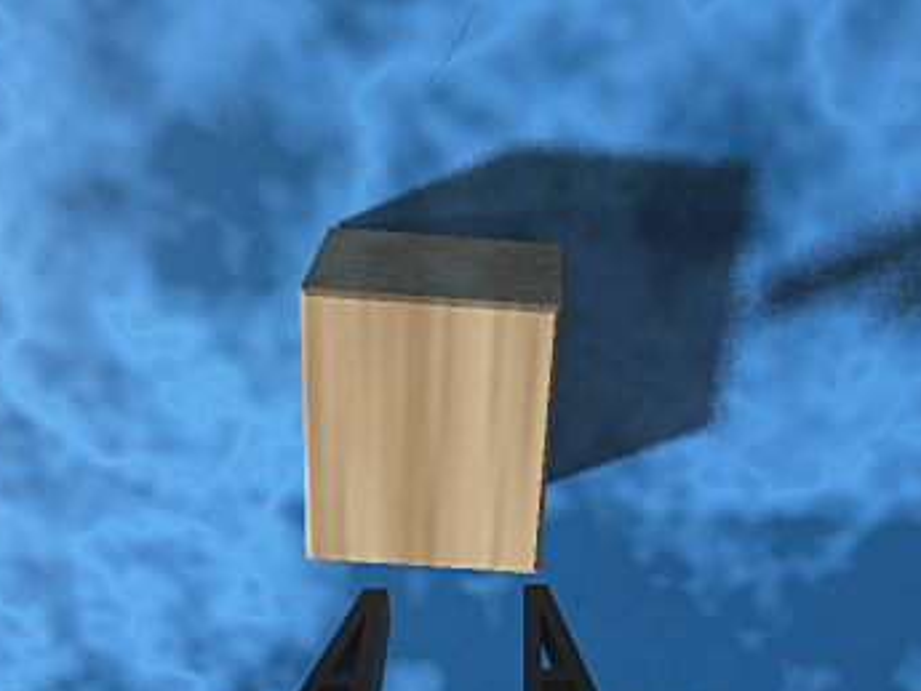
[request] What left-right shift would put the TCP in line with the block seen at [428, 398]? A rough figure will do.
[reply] left by 4 mm
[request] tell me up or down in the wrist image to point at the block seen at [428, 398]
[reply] up
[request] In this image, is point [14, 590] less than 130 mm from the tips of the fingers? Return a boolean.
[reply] true
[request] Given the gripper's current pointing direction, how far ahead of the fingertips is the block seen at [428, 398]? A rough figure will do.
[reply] 21 mm
